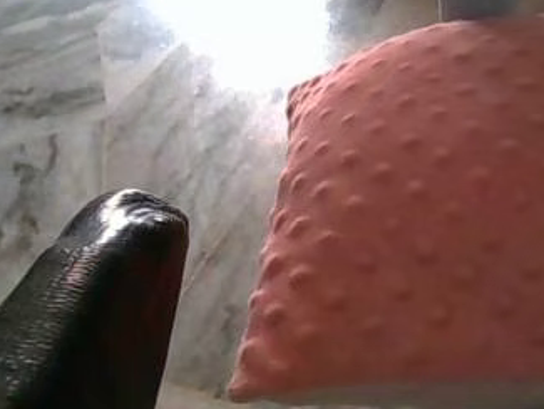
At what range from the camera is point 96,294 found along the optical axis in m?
0.075

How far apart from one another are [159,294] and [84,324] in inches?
0.85

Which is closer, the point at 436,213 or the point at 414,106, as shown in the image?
the point at 436,213

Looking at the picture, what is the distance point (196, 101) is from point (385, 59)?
71.3cm

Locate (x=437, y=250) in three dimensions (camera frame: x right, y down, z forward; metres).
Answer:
(0.069, 0.020, 0.278)

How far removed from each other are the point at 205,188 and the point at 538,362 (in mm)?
696

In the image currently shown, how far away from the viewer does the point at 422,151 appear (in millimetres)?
306

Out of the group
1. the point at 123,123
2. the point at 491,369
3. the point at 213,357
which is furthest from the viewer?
the point at 123,123

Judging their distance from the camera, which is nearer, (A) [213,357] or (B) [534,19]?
(B) [534,19]

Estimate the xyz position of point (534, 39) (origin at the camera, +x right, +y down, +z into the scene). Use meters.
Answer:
(0.138, -0.087, 0.343)

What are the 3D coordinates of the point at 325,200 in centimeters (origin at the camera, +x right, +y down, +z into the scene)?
(2.5, -0.2, 31.2)

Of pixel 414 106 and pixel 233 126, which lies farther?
pixel 233 126

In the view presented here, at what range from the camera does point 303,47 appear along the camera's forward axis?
1.098m

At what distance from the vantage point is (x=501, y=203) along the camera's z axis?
0.914 ft

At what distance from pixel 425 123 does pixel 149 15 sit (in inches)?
41.62

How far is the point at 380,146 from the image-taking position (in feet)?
1.044

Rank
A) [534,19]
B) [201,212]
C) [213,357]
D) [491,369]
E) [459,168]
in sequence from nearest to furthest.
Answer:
[491,369], [459,168], [534,19], [213,357], [201,212]

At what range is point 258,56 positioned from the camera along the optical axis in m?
1.110

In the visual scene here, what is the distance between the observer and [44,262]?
8.1 cm

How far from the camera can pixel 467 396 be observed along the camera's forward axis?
0.265 m

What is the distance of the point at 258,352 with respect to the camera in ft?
0.938

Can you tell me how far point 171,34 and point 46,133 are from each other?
0.285m

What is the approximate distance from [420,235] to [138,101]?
2.838ft
